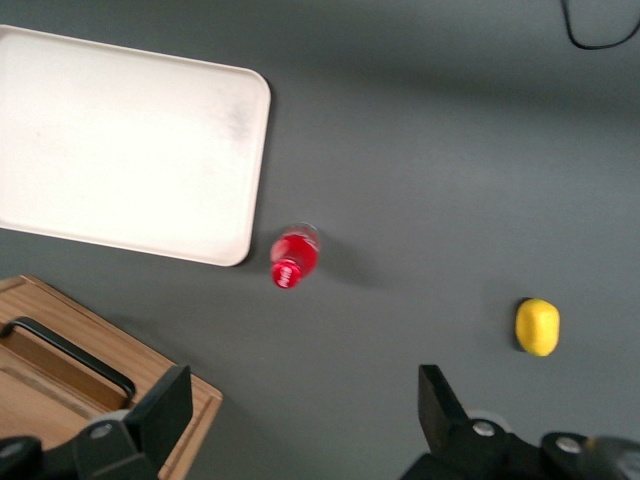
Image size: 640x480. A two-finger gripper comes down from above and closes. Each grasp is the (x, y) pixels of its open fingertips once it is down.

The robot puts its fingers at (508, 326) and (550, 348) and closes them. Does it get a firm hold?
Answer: Yes

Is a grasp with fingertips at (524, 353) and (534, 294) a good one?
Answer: Yes

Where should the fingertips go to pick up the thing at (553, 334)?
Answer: [[506, 321], [564, 322]]

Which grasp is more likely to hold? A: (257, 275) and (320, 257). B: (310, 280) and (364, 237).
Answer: A

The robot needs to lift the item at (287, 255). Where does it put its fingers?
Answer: [[289, 232], [295, 299]]

